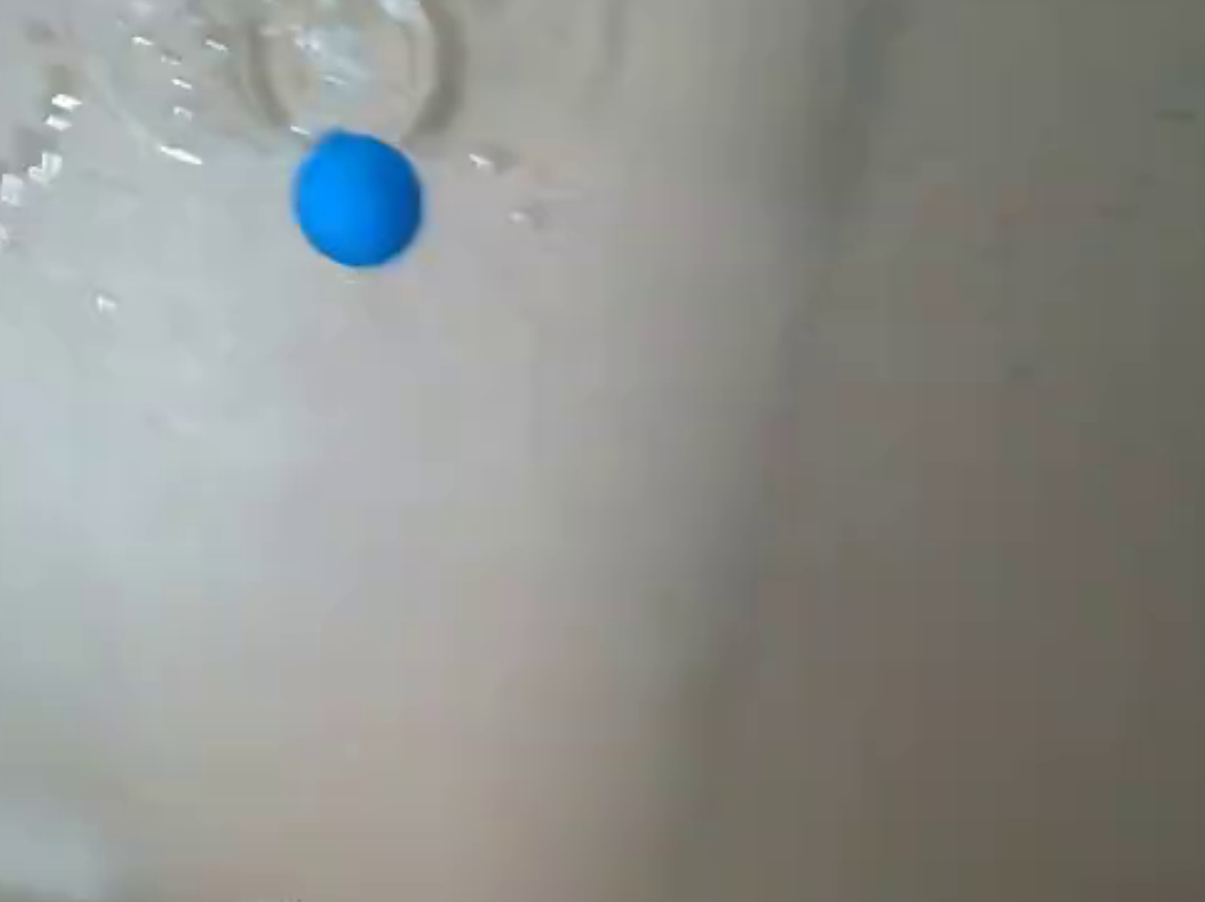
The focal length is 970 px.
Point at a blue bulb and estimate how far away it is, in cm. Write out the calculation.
Pixel: (359, 195)
Edges: (357, 135), (357, 267)
Size in pixels = 267 - 135 = 132 px
True size: about 3.4 cm
Depth = focal length * true size / size in pixels = 970 * 3.4 / 132 = 25.0 cm
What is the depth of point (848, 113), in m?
0.410
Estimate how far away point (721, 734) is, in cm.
52.2
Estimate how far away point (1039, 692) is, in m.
0.496
